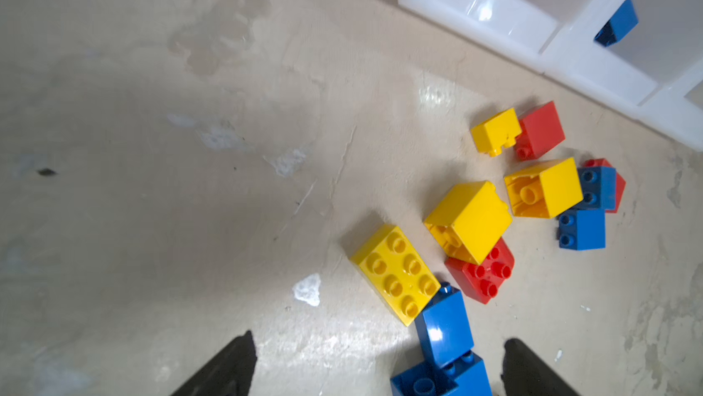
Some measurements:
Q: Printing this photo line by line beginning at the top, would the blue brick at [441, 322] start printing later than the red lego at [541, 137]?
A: Yes.
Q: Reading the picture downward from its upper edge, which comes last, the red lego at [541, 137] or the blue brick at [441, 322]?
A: The blue brick.
